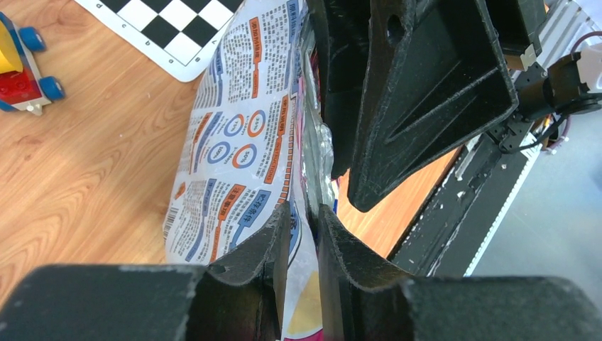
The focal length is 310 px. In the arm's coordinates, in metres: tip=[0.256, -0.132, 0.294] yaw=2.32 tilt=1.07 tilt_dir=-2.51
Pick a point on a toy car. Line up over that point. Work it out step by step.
Toy car: pixel (30, 91)
Where the gripper would land: (257, 219)
Offset right in the picture ≈ -0.260 m
Offset up in the picture ≈ 0.134 m
Picture right, in the arm's axes = (cos(yaw), sin(yaw)) = (cos(2.32), sin(2.32)) = (-0.681, 0.732)
Picture up, in the arm's axes = (-sin(yaw), cos(yaw)) = (-0.732, -0.681)
Move = offset right · picture right + offset up · picture up = -0.260 · (-0.681, 0.732) + 0.134 · (-0.732, -0.681) = (0.079, -0.282) m
New position = tip + move = (0.256, -0.132) + (0.079, -0.282) = (0.335, -0.414) m
Distance to move = √(0.079² + (-0.282)²) = 0.293 m
Lined up already (within 0.02 m)? 0.293 ≥ 0.02, so no
